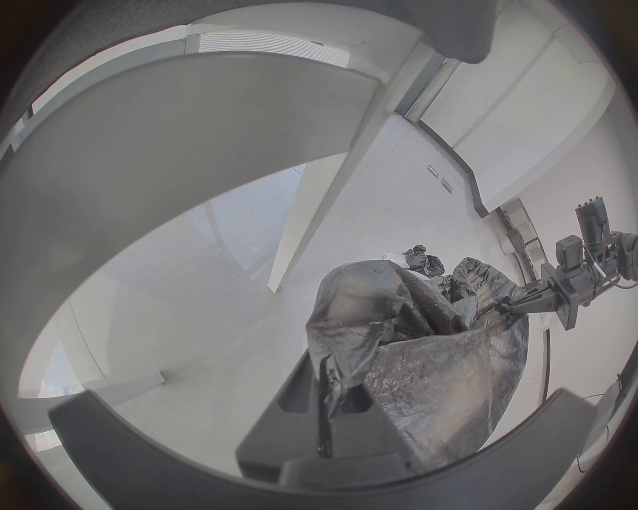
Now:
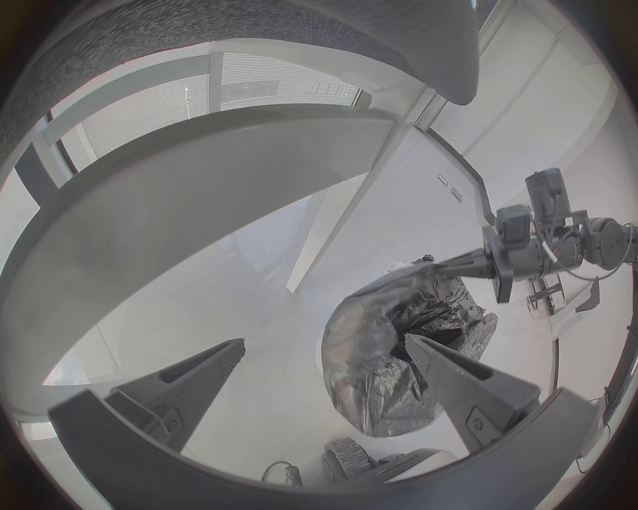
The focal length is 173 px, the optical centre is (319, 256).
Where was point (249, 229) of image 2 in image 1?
[231, 224]
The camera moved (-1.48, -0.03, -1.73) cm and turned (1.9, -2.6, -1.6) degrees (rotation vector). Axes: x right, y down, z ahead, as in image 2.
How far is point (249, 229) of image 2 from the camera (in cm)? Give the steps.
Match in image 1: (231, 224)
Lens distortion: small
Corrected for the turn = (231, 224) rotated by (-1.9, 2.6, 1.6) degrees = (242, 228)
Parallax in x = 242 - 249 = -7 px, too small to triangulate
Estimated depth ≈ 43.8 cm
